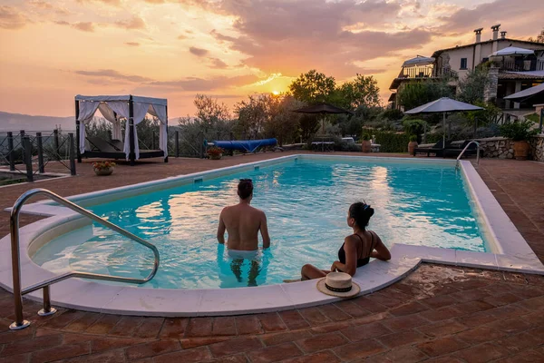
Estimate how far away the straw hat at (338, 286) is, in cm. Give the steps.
Opposite edges: (316, 287), (360, 287)
Physical span ~ 35.0 cm
Span in pixels = 360 - 316 = 44 px
Focal length ~ 370 px
Depth = focal length * physical span / span in pixels = 370 * 35.0 / 44 = 294.3 cm
